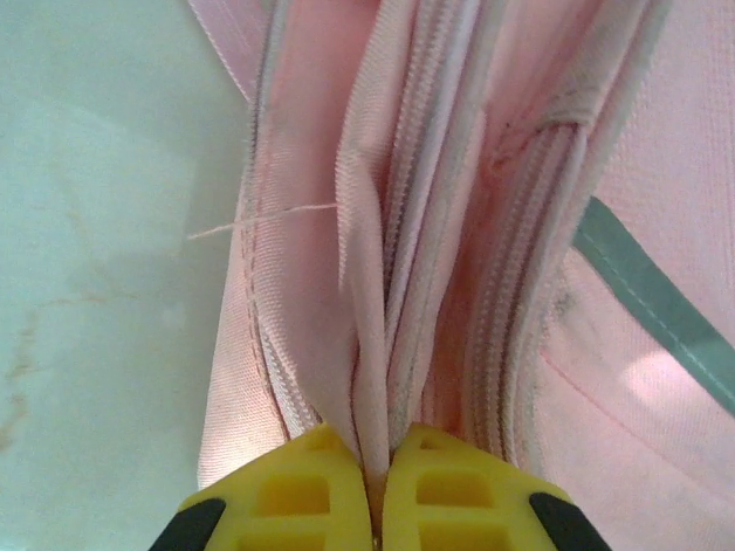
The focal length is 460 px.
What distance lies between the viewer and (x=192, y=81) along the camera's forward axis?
0.169 meters

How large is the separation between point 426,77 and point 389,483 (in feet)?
0.228

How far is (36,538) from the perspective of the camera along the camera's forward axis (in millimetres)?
148

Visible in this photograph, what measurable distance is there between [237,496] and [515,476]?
4.1cm

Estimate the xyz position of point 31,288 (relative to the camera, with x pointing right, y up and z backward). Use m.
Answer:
(-0.108, -0.004, -0.147)

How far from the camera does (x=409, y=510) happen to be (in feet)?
0.198

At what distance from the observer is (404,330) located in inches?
3.39

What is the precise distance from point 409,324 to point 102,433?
5.07 inches

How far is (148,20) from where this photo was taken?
0.162 m

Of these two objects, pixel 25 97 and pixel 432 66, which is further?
pixel 25 97

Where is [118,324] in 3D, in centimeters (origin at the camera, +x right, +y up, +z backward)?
(-8.6, -1.7, -15.8)

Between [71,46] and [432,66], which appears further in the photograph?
[71,46]

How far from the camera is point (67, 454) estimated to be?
15.2cm

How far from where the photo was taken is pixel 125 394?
159mm

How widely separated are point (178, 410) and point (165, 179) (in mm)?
83

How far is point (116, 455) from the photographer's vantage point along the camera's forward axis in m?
0.158
